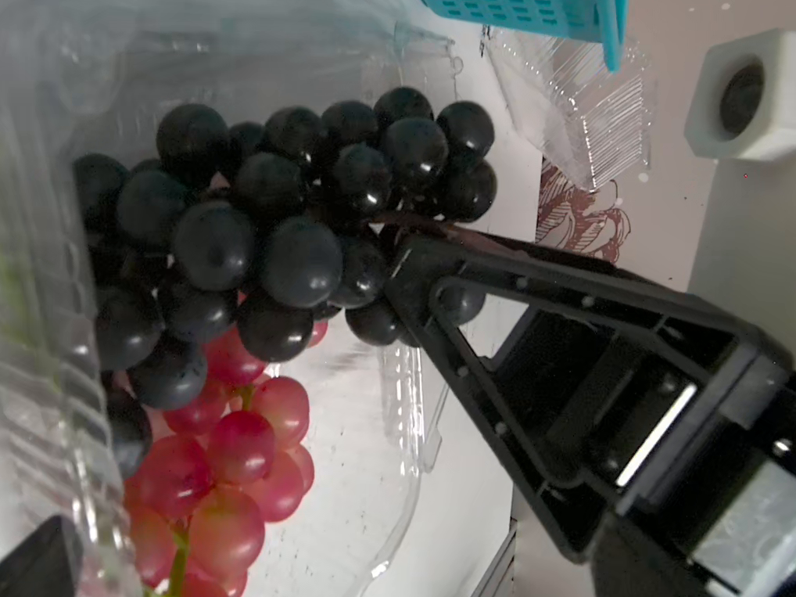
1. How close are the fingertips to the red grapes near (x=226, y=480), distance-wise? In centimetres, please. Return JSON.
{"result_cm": 6.0}
